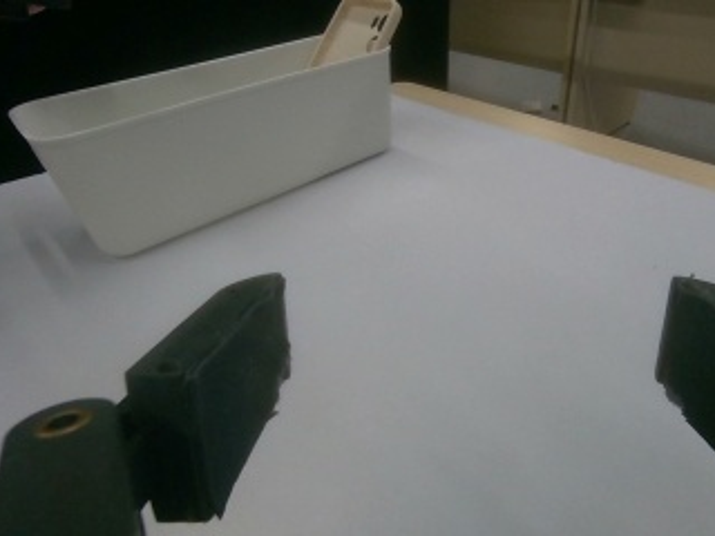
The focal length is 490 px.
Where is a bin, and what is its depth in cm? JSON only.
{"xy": [211, 168], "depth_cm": 34.5}
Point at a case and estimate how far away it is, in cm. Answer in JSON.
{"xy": [360, 34], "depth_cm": 45.1}
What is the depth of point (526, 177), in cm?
41.6
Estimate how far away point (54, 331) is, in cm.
28.7
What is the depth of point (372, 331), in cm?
27.8
